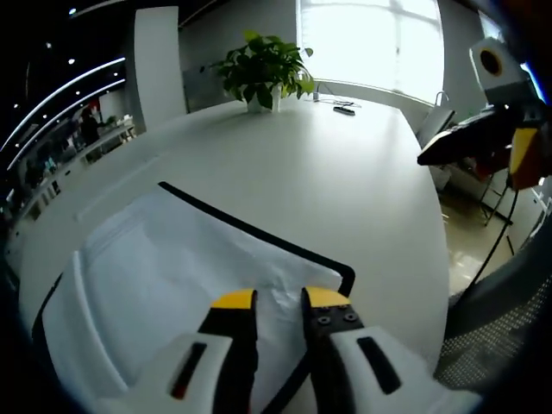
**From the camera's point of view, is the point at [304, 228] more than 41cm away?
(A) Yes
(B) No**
(B) No

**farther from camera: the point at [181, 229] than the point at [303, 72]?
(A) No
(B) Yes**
(A) No

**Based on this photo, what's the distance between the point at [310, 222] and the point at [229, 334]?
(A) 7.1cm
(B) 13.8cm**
(B) 13.8cm

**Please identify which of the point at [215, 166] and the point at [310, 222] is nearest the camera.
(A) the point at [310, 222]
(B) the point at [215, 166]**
(A) the point at [310, 222]

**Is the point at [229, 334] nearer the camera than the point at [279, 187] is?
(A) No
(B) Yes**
(B) Yes

